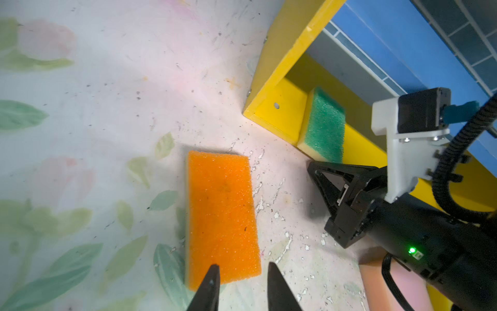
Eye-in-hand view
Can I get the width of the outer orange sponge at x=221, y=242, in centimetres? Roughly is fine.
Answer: 7 centimetres.
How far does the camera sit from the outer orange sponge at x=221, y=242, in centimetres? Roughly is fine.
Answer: 16 centimetres.
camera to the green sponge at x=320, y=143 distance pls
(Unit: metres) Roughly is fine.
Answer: 0.25 metres.
